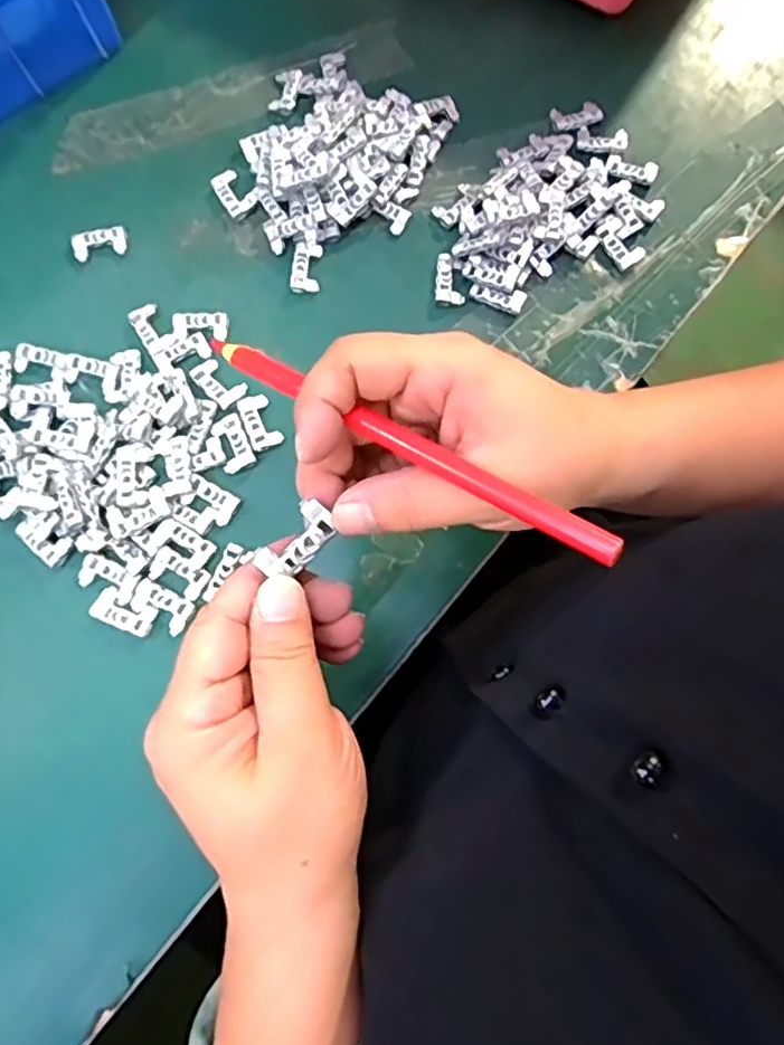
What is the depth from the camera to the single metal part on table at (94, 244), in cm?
38.8
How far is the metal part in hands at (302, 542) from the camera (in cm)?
22.6
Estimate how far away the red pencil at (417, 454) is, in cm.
22.3
